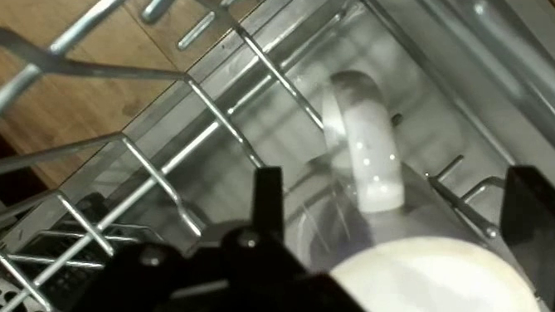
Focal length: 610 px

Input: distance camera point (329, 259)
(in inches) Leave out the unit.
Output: 7.3
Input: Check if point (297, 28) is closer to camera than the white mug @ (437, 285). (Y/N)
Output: N.
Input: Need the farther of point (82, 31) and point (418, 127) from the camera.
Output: point (418, 127)
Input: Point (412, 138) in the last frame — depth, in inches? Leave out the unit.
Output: 26.4
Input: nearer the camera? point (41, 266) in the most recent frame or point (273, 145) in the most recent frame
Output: point (41, 266) in the most recent frame
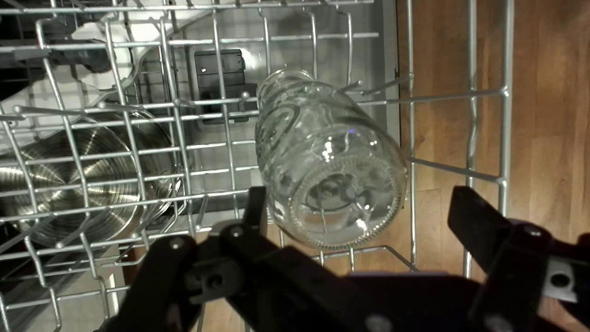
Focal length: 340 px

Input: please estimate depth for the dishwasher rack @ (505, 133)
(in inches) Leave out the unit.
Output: 7.7
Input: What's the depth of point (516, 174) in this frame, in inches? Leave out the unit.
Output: 41.1
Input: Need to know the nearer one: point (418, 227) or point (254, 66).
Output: point (254, 66)
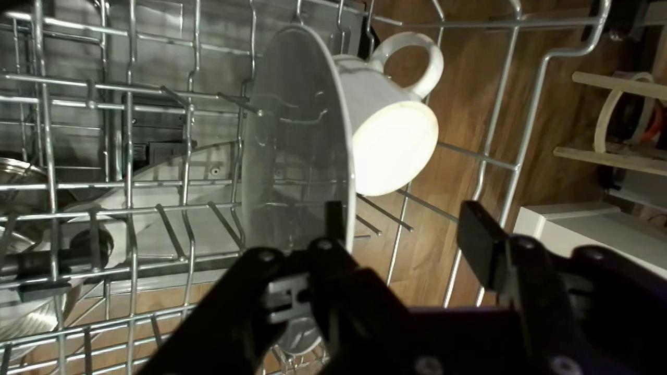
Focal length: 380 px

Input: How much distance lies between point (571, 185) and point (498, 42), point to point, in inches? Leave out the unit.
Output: 34.7
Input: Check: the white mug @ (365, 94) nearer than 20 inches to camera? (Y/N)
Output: Y.
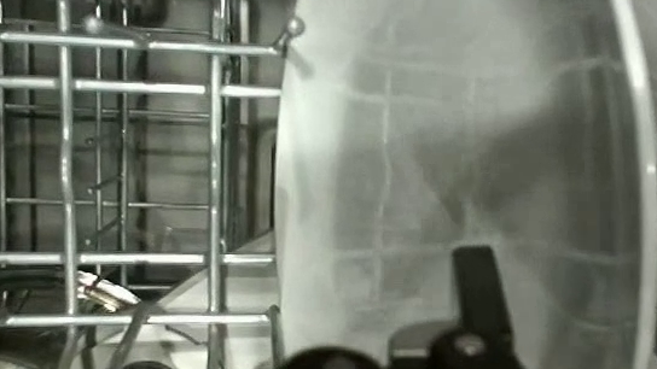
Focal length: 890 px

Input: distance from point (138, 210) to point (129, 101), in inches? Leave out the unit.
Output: 3.3
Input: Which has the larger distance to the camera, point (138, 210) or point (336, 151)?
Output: point (138, 210)
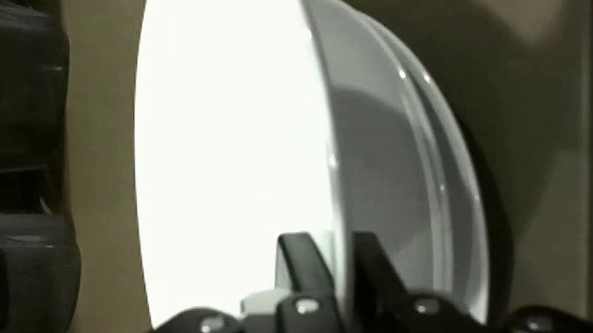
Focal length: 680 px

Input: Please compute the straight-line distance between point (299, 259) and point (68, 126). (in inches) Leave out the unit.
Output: 19.2
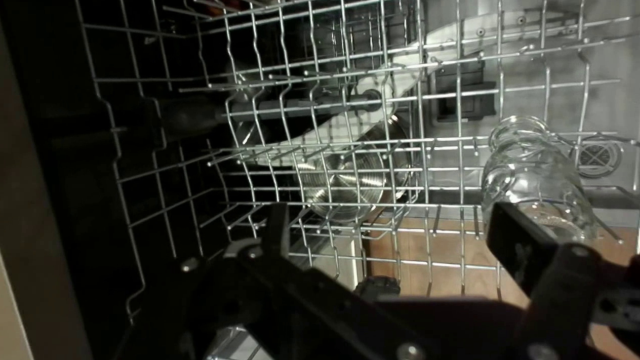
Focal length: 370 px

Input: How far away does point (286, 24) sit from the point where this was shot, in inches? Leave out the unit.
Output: 18.9
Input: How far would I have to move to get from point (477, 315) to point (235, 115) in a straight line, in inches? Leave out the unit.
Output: 17.8
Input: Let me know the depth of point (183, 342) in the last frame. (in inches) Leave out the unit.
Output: 3.2
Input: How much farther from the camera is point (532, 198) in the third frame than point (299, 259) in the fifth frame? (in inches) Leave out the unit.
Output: 59.0
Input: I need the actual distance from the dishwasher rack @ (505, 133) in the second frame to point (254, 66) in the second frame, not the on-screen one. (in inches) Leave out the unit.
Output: 22.1
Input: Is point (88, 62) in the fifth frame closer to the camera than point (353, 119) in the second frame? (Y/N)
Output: N.
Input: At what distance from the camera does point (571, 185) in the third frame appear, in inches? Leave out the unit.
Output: 69.6
